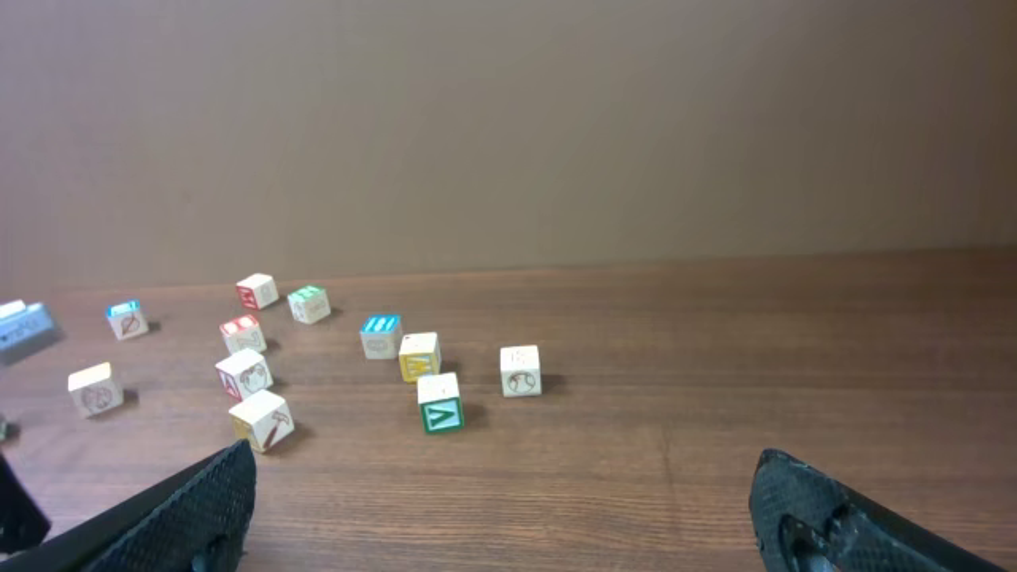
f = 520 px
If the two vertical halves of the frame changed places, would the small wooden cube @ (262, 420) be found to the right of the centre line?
yes
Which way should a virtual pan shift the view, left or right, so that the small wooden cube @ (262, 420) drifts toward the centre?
left
